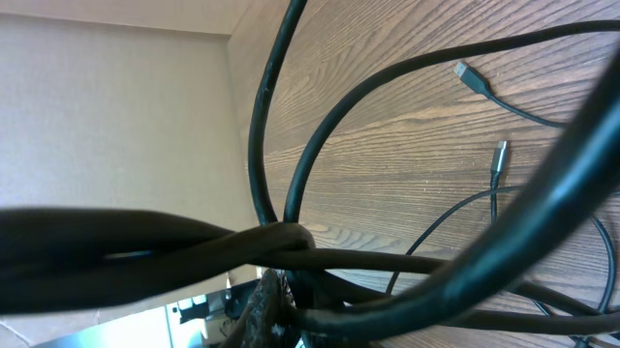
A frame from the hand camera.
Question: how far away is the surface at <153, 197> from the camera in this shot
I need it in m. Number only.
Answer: 0.876

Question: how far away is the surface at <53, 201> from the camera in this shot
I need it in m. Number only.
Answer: 0.767

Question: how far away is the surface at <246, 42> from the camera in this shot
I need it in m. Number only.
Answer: 0.830

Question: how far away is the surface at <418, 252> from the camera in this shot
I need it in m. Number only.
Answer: 0.403

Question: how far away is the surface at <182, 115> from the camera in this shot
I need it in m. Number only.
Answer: 0.921

